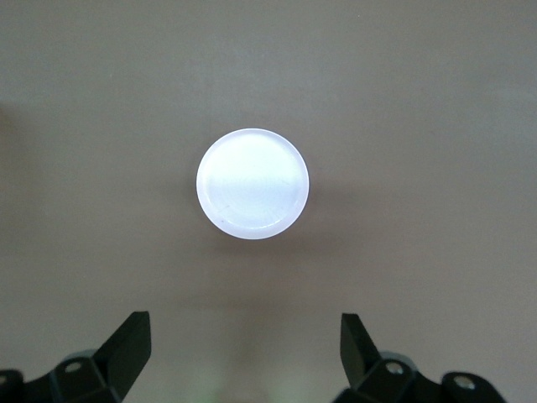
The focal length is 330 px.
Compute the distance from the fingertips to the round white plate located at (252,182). 38.9 centimeters.
